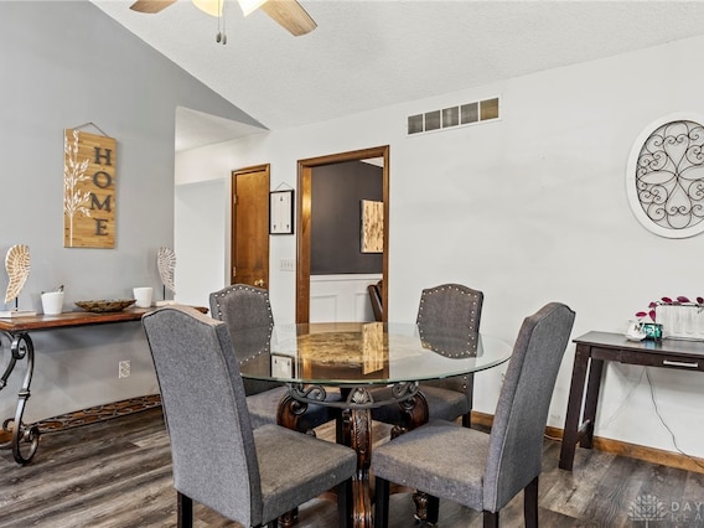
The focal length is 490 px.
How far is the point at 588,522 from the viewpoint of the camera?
2137 millimetres

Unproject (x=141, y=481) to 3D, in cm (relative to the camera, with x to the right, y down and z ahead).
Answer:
(-109, 114, 258)

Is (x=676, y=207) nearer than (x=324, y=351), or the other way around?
(x=324, y=351)

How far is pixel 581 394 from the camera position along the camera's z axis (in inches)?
108

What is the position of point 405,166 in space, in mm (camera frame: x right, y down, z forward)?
(446, -800, 3982)

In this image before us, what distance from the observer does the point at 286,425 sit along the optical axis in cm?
215

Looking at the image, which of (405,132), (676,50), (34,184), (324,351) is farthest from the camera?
(405,132)

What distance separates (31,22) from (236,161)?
2245mm

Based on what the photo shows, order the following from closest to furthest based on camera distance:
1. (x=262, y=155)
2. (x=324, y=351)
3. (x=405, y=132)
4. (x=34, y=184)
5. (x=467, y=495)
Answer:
(x=467, y=495)
(x=324, y=351)
(x=34, y=184)
(x=405, y=132)
(x=262, y=155)

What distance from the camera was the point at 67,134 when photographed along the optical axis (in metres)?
3.48

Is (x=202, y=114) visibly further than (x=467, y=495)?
Yes

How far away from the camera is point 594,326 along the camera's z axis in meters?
3.08

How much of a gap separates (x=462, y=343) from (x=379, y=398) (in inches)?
21.9

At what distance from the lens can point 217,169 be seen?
5523mm

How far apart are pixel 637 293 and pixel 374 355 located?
1856 mm

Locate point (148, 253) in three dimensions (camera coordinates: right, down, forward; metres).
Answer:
(-1.63, -0.08, 3.96)

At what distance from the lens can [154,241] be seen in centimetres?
400

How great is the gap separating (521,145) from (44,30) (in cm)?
335

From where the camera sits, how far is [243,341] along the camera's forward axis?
2441 mm

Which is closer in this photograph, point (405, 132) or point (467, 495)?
point (467, 495)

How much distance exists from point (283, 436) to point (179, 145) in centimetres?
462

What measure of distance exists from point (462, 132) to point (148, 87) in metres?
2.51

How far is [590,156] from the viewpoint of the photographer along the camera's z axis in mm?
3086
